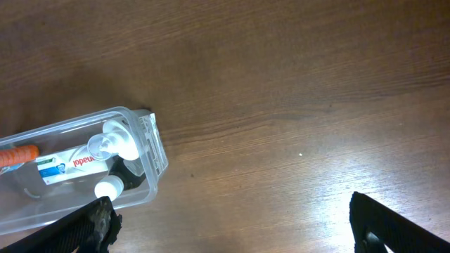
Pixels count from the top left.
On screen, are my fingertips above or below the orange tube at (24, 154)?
Below.
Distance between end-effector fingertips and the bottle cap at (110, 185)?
Approximately 24.3 cm.
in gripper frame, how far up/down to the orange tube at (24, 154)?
Down by 13.2 cm.
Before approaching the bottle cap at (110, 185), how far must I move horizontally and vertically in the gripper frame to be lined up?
Left by 14.4 cm, then down by 11.8 cm.
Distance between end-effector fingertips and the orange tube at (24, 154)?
Approximately 44.3 cm.
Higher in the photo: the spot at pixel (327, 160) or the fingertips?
The spot at pixel (327, 160).
